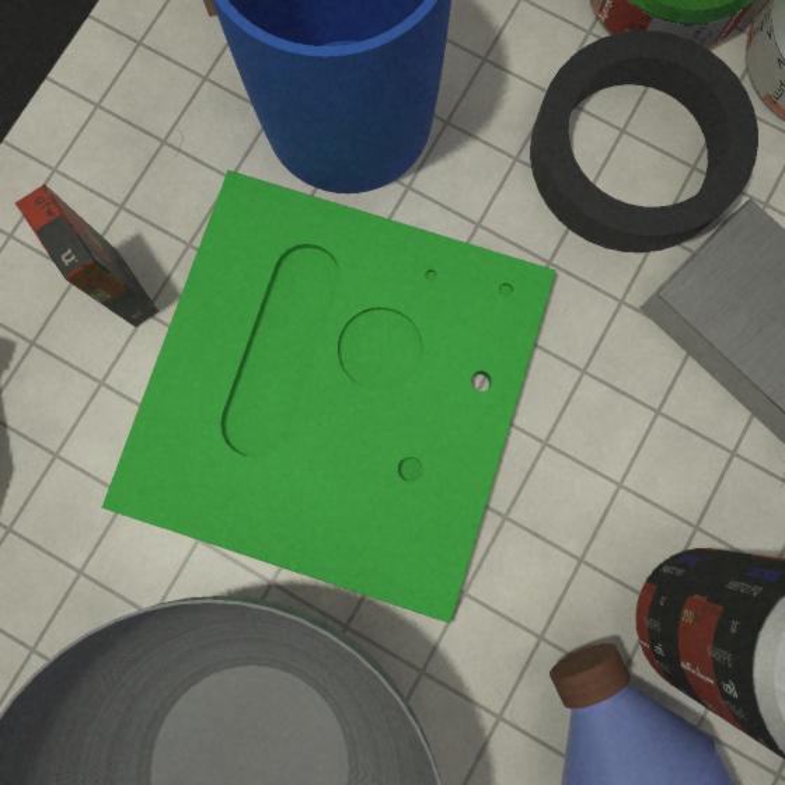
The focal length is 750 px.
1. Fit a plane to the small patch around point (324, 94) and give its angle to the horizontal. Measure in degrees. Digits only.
90
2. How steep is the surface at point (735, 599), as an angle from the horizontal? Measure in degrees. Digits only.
90
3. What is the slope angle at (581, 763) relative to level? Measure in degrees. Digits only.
66
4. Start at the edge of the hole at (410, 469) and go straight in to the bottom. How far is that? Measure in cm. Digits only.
0.6
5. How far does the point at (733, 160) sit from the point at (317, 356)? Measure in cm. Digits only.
21.7
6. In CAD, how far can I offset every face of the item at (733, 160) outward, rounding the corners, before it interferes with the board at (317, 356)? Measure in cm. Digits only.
2.5
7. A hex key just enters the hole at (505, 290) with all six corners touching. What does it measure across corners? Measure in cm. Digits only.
0.7
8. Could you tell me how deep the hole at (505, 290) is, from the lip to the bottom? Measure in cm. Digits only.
0.3
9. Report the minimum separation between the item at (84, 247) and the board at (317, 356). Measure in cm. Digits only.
1.0
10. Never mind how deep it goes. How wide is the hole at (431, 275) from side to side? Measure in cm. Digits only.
0.6
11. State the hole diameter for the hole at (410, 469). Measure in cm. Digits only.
1.2
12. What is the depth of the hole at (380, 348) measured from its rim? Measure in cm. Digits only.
0.4
